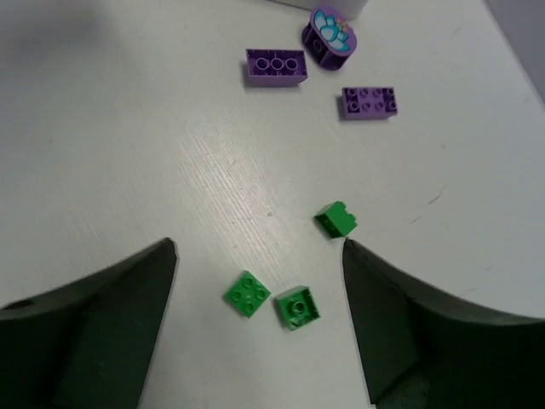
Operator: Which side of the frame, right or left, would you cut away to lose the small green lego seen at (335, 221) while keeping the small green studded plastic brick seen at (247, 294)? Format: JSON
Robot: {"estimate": "right"}
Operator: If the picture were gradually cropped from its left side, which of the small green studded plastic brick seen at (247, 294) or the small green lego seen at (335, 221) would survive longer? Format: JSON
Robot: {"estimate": "the small green lego"}
